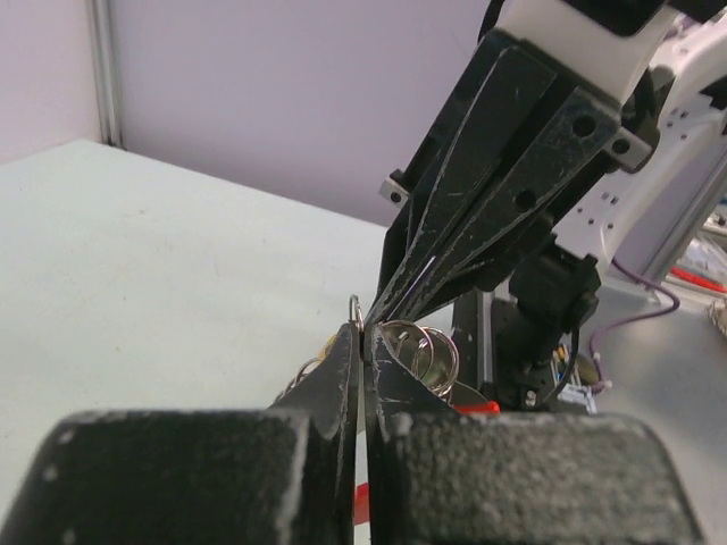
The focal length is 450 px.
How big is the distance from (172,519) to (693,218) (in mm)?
857

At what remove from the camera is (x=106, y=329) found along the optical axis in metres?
0.44

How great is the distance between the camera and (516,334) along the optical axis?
0.51m

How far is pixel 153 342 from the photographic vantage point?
43.9 centimetres

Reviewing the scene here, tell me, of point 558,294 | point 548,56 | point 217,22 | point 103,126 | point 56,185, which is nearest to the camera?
point 548,56

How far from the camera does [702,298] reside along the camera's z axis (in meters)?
0.80

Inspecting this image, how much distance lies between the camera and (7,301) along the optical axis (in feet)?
1.44

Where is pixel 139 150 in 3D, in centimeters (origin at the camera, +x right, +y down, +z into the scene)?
(-44.0, -24.2, 84.9)

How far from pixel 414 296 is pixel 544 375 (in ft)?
1.30

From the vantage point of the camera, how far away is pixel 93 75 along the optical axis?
2.502ft

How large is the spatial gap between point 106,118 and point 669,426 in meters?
0.99

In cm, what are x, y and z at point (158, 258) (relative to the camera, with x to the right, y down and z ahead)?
(-26.0, -2.2, 55.1)

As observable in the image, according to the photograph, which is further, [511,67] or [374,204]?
[374,204]

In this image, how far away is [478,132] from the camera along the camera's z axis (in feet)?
0.56

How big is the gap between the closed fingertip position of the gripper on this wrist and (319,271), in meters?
0.46

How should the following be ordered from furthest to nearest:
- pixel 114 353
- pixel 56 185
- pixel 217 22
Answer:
pixel 217 22
pixel 56 185
pixel 114 353

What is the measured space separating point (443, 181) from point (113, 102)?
2.749 feet

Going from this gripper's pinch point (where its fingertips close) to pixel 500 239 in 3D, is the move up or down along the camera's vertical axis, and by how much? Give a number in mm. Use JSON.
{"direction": "up", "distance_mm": 34}

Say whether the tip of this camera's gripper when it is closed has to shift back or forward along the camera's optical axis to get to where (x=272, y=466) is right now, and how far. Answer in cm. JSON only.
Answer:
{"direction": "back", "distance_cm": 11.7}

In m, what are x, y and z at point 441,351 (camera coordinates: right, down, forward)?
(0.028, 0.028, 0.168)

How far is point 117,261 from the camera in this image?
1.727ft

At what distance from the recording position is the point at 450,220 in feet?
0.58

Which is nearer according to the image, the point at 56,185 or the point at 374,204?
the point at 56,185

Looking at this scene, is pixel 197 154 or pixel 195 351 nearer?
pixel 195 351

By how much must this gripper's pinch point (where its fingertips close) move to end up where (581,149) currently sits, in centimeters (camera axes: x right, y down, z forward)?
(8.1, -6.5, 1.5)

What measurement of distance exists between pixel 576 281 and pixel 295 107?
1.756ft

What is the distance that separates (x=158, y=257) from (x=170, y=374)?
198 millimetres
